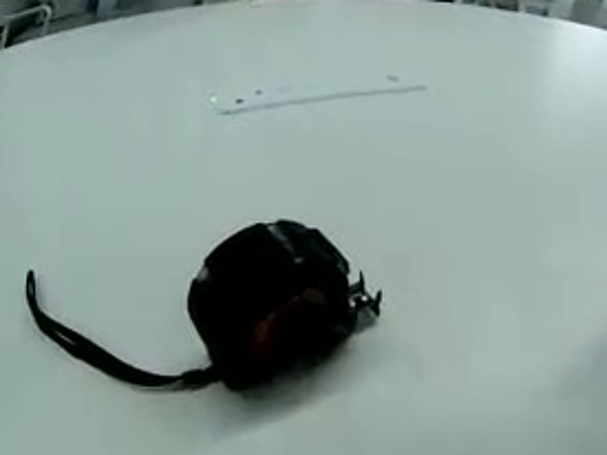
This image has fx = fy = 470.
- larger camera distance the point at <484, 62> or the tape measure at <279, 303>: The point at <484, 62>
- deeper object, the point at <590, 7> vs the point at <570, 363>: The point at <590, 7>
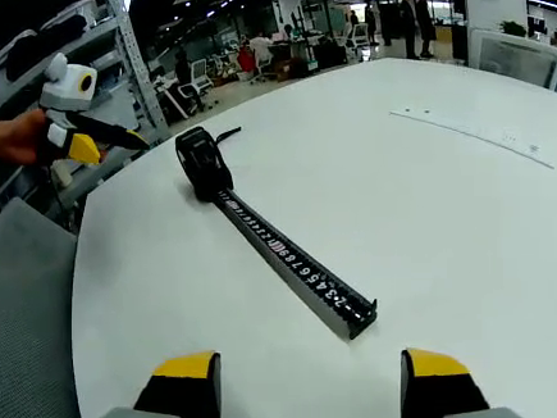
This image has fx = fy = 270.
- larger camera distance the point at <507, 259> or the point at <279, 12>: The point at <279, 12>
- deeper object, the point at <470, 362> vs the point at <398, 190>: The point at <398, 190>
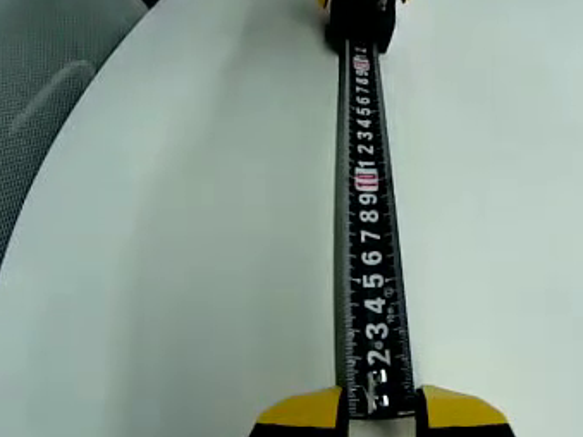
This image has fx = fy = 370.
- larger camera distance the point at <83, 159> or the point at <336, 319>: The point at <83, 159>
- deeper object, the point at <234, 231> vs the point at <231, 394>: The point at <234, 231>
